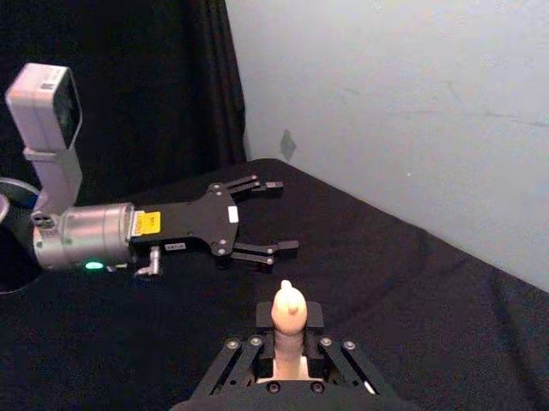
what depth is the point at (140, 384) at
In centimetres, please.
around 30.8 cm
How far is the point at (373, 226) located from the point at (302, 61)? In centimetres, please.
around 33.5 cm
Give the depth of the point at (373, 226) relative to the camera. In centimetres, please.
around 51.6 cm
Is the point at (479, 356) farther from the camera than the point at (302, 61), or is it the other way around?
the point at (302, 61)
